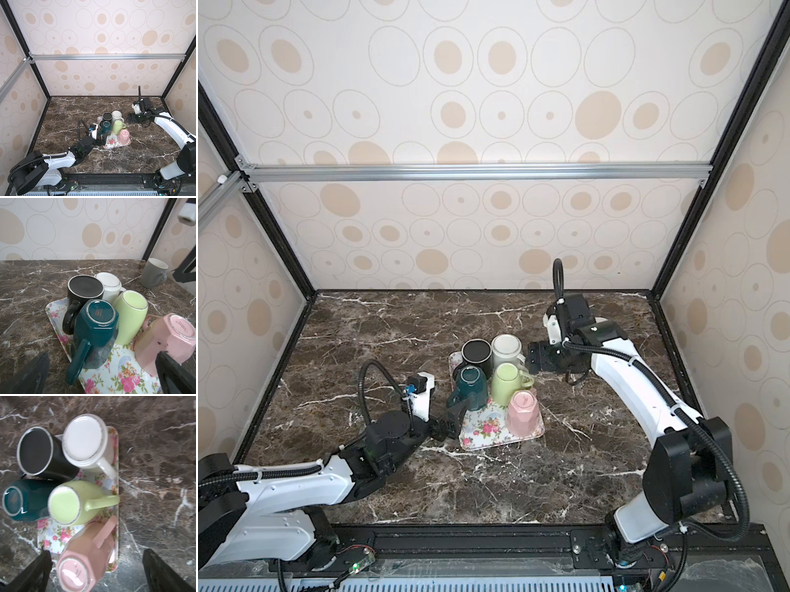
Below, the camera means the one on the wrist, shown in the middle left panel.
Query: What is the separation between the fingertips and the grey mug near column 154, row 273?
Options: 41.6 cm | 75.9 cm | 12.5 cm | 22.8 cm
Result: 41.6 cm
